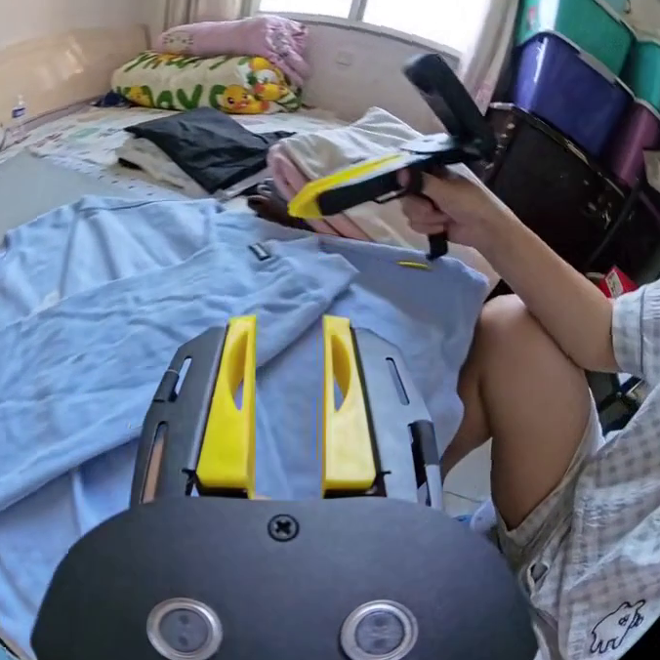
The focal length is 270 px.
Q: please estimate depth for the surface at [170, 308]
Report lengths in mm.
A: The camera is 240 mm from the surface at [170, 308].
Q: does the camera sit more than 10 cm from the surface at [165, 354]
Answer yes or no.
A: Yes.
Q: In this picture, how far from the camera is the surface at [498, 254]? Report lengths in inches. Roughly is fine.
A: About 10 in.
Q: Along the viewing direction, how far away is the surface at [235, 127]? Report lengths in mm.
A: Estimated at 551 mm.
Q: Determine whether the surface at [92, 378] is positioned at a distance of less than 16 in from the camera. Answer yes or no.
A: Yes.
